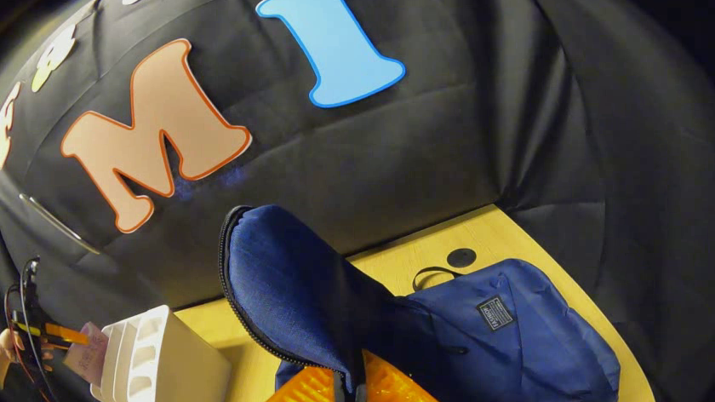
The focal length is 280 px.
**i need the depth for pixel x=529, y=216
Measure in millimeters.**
524 mm

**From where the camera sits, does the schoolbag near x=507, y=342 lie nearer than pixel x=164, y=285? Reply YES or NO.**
YES

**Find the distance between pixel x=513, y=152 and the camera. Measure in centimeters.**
46.5 cm

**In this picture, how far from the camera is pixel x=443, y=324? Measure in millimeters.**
299 mm

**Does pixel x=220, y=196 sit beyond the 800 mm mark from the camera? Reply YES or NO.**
NO

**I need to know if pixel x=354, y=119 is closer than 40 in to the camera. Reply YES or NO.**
YES

